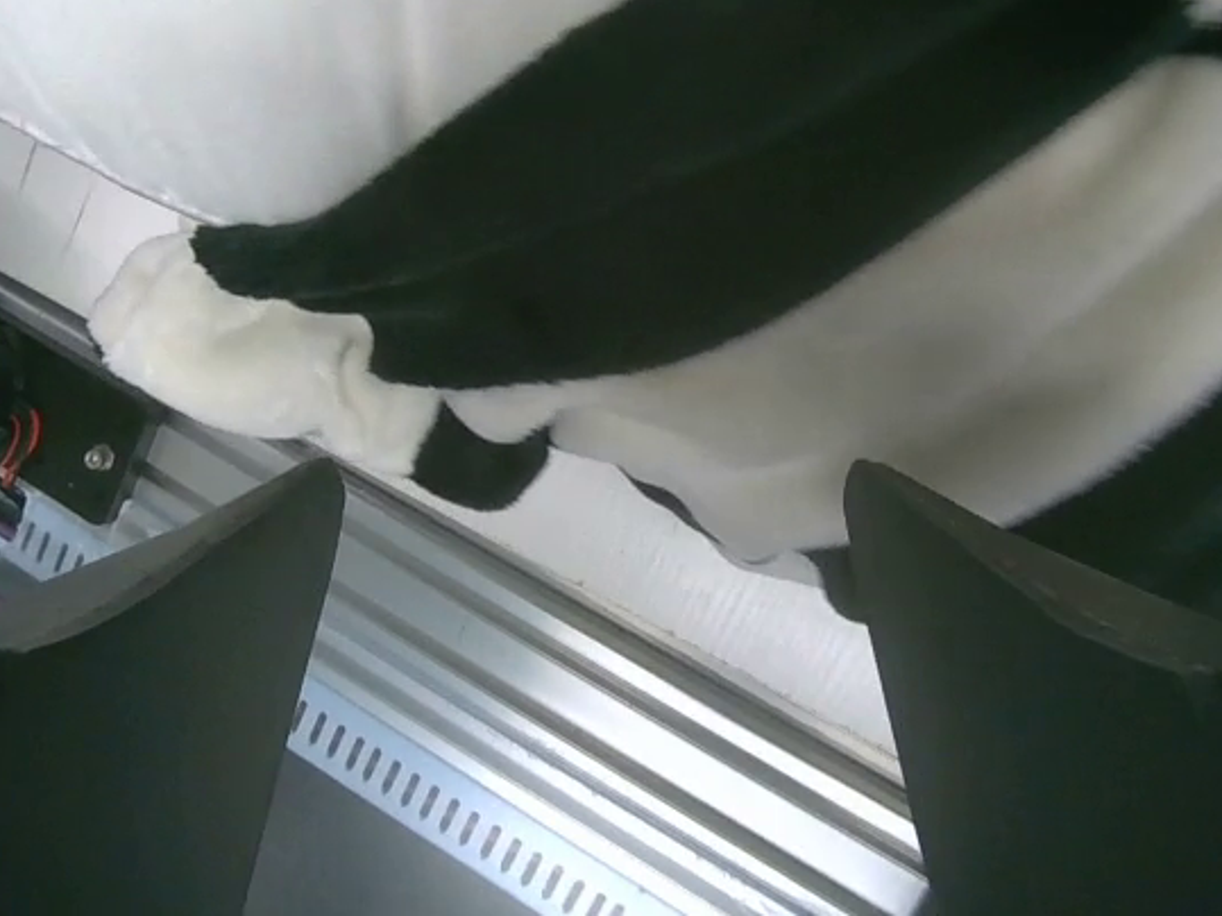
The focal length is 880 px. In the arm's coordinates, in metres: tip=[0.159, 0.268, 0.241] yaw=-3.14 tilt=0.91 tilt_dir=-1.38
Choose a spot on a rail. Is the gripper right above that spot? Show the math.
Rail: pixel (545, 710)
Going straight down, the gripper lands at: (725, 419)
Offset right in the image ≈ -0.083 m
Offset up in the image ≈ -0.136 m
Image right, in the arm's axes = (cos(yaw), sin(yaw)) = (cos(-3.14), sin(-3.14)) = (-1.000, -0.002)
Image up, in the arm's axes = (-sin(yaw), cos(yaw)) = (0.002, -1.000)
Move = offset right * image right + offset up * image up = -0.083 * (-1.000, -0.002) + (-0.136) * (0.002, -1.000) = (0.083, 0.136) m
Target = tip + move = (0.159, 0.268) + (0.083, 0.136) = (0.242, 0.404) m
Length of the move = sqrt(0.083^2 + 0.136^2) = 0.159 m
Lined up (within 0.02 m)? 0.159 >= 0.02, so no
